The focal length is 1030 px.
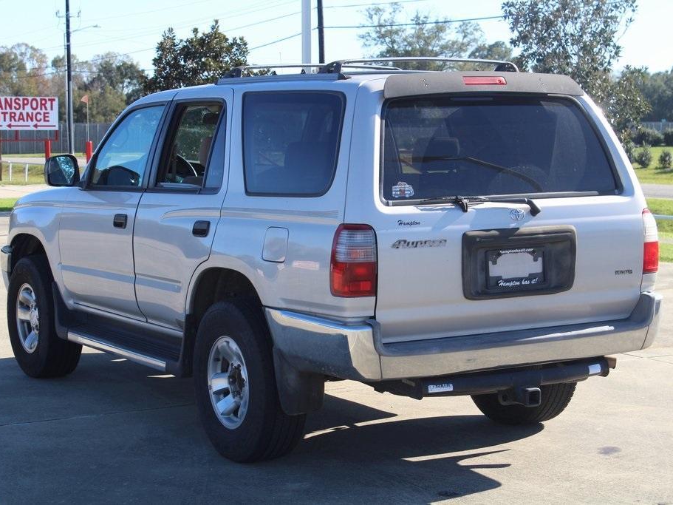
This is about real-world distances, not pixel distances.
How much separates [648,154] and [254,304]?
158ft

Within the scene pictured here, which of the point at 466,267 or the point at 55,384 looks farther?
the point at 55,384

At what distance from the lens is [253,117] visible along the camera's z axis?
18.7 feet

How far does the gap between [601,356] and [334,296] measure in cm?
159

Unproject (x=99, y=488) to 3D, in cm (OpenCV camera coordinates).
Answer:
(-118, 117, 508)

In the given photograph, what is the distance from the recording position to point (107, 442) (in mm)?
5871

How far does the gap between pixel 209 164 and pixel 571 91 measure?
2.06 meters

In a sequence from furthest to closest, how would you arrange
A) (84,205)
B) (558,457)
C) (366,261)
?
1. (84,205)
2. (558,457)
3. (366,261)

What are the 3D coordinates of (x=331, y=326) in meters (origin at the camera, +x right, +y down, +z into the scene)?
(-0.02, 0.34, 4.76)

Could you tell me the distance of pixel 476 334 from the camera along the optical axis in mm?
5016

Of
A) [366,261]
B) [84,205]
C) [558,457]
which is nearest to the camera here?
[366,261]

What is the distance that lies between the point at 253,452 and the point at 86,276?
7.05ft

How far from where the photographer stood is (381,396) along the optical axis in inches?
280

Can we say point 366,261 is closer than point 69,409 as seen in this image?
Yes

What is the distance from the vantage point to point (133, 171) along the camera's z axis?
21.7 ft

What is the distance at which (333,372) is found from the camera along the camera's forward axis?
481 centimetres

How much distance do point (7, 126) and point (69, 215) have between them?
3451 centimetres

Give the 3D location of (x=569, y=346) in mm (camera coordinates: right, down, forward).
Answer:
(1175, 474, 5176)

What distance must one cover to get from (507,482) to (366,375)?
3.57 feet

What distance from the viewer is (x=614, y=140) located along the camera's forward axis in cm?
557

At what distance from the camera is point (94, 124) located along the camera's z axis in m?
72.7

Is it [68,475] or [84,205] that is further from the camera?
[84,205]

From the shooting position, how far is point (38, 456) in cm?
557
